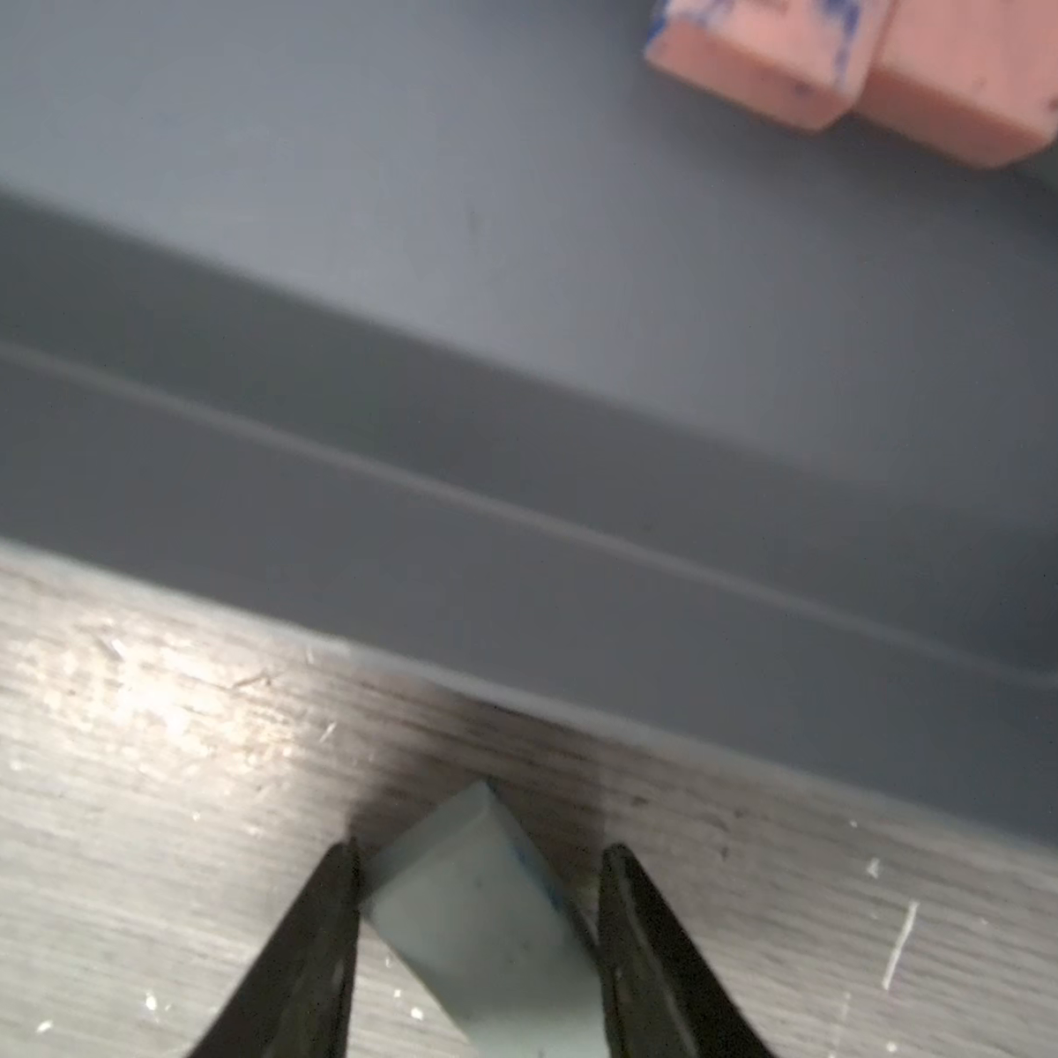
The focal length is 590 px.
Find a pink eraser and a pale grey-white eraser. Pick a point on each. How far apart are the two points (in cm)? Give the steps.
Pink eraser: at (781, 56), depth ≈ 6.5 cm
Pale grey-white eraser: at (470, 909), depth ≈ 8.5 cm
Gap in the image plane ≈ 10.5 cm
Depth gap = 8.5 - 6.5 = 2.0 cm
Distance = √(gap in the image plane² + depth gap²) = √(10.5² + 2.0²) = 10.7 cm
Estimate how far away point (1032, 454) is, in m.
0.085
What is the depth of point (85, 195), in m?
0.076
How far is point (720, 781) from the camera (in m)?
0.095
